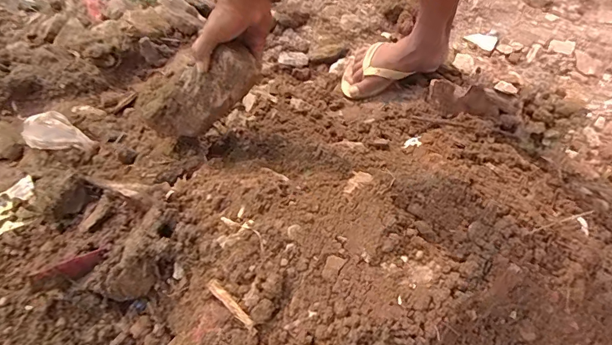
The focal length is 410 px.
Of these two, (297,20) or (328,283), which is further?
(297,20)

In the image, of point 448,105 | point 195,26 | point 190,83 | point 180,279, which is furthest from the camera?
point 195,26

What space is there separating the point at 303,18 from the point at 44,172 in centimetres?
67.4

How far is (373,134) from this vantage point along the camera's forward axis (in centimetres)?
69.9

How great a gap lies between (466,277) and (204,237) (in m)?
0.32

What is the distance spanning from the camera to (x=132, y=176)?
68.7 cm

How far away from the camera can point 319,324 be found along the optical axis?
0.42m

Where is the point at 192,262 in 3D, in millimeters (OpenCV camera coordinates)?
(-145, 116, 523)

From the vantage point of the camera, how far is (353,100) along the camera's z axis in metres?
0.84

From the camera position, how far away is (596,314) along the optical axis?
1.644 ft

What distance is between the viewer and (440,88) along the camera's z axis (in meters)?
0.75

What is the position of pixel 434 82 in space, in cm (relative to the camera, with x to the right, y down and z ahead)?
(23.6, -16.4, 74.2)

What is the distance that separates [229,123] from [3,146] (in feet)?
1.35

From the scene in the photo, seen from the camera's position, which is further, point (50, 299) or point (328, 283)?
point (50, 299)

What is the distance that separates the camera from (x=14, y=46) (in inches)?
41.40

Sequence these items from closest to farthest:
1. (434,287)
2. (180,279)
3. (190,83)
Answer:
(434,287)
(180,279)
(190,83)

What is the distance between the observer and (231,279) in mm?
469

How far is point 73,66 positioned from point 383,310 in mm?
803

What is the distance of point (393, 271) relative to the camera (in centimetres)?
43.8

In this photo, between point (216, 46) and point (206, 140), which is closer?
point (216, 46)

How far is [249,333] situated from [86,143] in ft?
1.74

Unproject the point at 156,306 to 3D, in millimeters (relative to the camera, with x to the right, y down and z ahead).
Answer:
(-202, 182, 551)

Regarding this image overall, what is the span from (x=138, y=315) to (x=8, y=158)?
0.43 m
